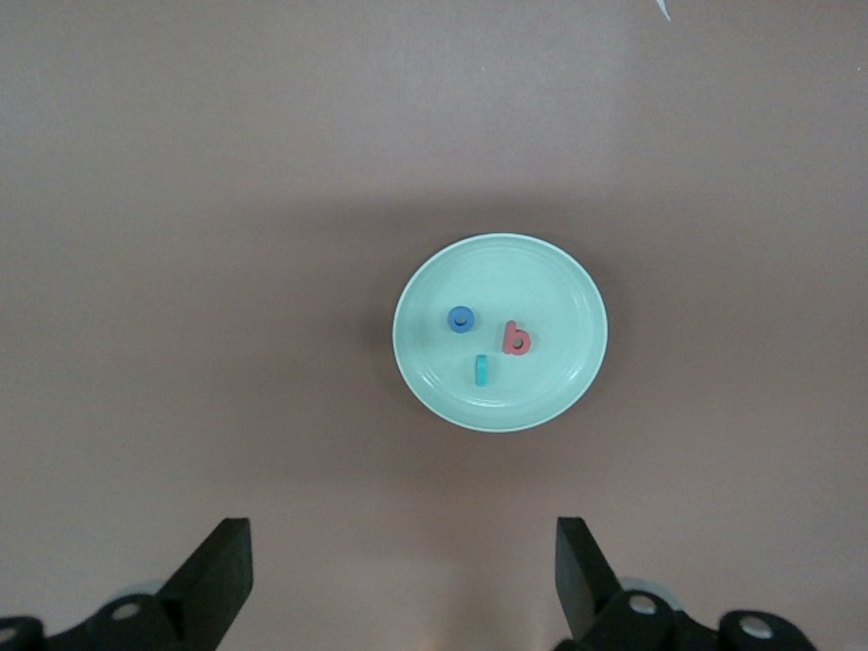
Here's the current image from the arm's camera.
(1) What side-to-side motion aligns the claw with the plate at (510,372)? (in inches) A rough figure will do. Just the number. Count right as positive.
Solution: +3
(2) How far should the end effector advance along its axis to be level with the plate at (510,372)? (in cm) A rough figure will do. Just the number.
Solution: 35
